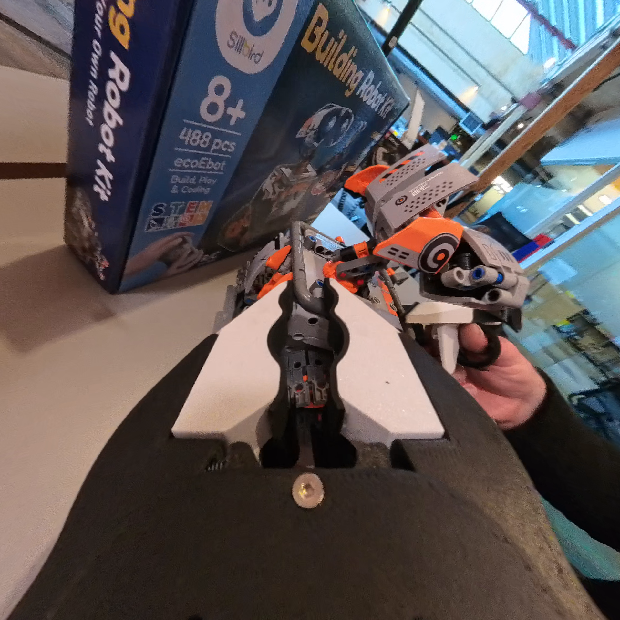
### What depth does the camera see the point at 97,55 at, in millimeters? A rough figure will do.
About 116 mm.

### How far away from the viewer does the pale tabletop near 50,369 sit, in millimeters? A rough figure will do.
Looks like 152 mm.

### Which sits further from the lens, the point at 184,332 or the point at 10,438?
The point at 184,332, by depth.

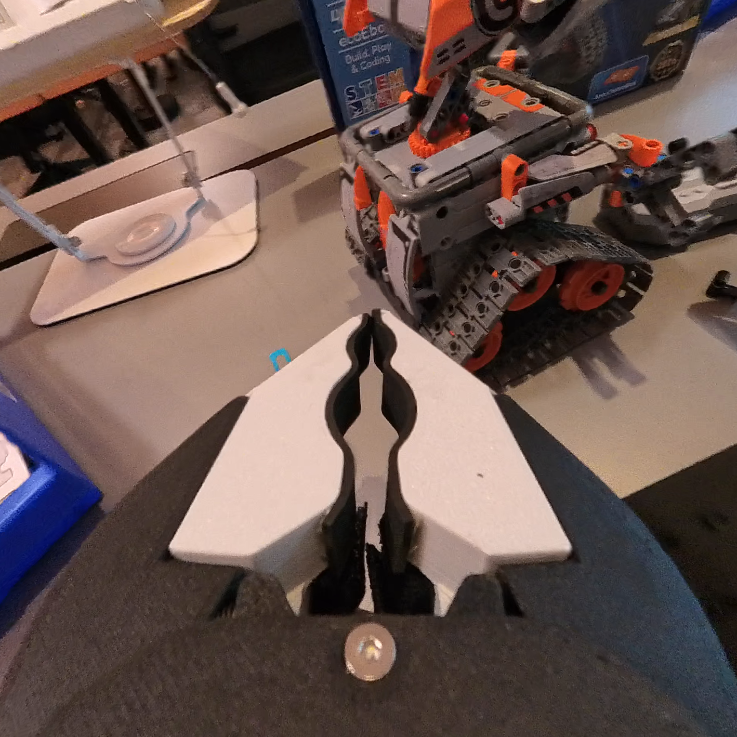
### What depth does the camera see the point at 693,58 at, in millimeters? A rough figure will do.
About 386 mm.

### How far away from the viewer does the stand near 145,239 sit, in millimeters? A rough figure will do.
Looks like 409 mm.

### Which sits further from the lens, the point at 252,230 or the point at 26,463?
The point at 252,230, by depth.

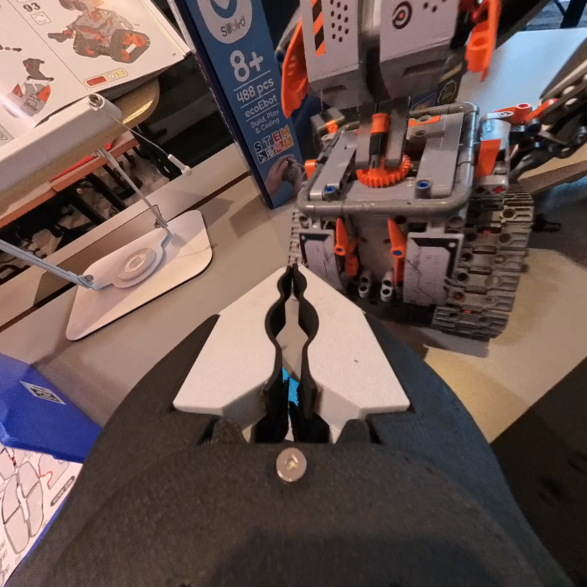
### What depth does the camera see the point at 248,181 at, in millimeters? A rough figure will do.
About 426 mm.

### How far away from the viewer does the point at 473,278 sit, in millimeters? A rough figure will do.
Looks like 142 mm.

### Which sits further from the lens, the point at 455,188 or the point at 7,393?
The point at 7,393, by depth.

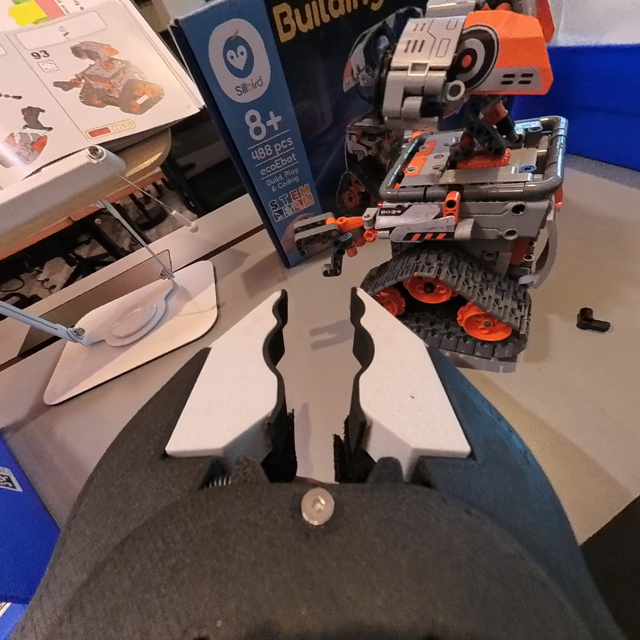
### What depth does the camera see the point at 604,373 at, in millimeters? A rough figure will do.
About 175 mm.

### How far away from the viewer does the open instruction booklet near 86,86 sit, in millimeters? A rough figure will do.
Looks like 238 mm.

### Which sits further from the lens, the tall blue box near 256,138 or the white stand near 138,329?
The white stand, by depth.

